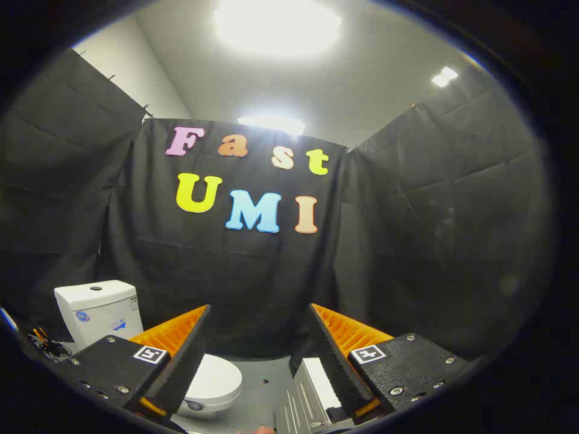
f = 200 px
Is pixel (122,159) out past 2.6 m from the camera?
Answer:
no
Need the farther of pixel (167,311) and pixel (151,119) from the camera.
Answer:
Pixel (151,119) is further.
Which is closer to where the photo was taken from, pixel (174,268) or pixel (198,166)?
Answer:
pixel (174,268)
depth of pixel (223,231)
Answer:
The camera is 1.240 m from pixel (223,231).
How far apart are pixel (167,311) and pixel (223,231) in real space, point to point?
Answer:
They're about 0.747 m apart.
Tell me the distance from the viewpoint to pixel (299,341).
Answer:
1.142 m, roughly.
